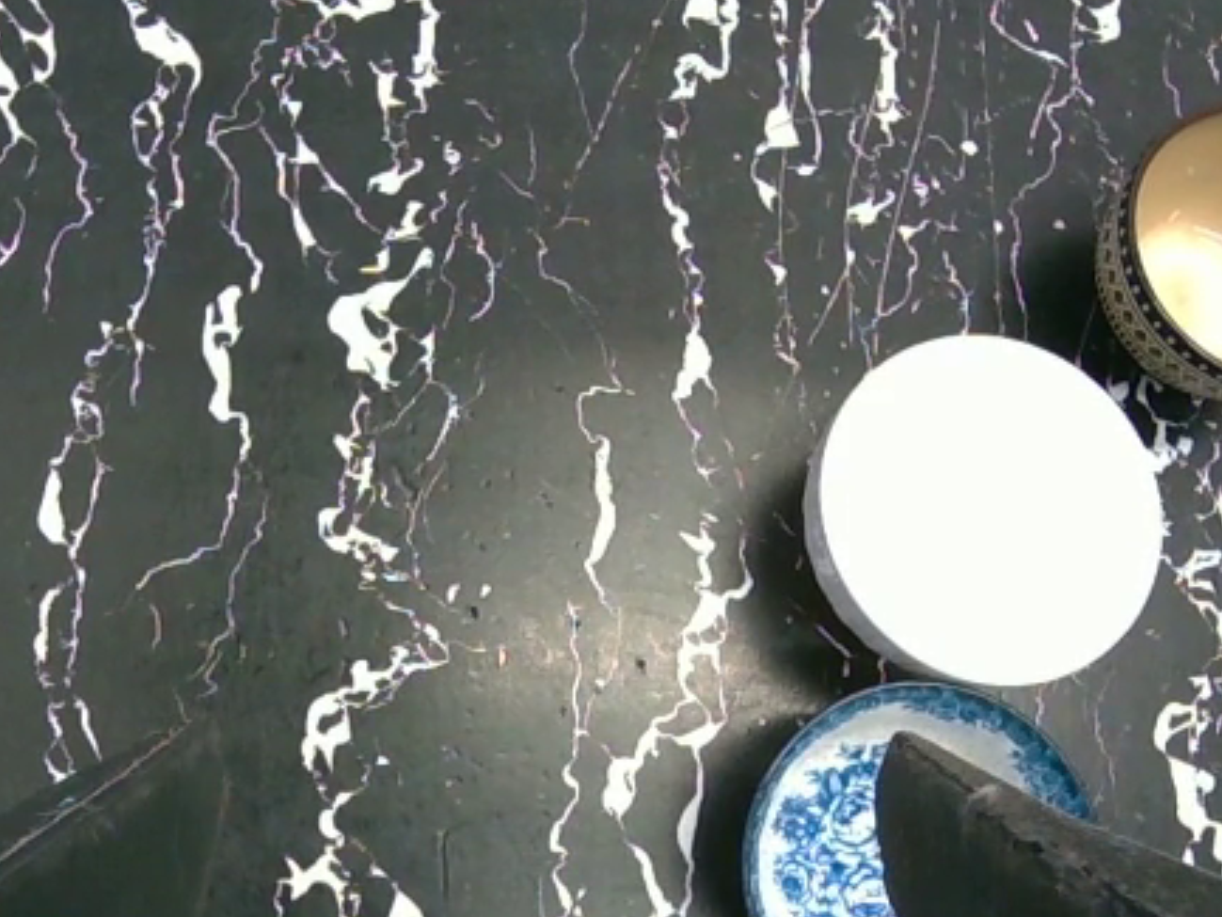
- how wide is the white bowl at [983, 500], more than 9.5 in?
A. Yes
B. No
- B. No
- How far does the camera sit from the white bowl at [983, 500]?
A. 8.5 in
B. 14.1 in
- B. 14.1 in
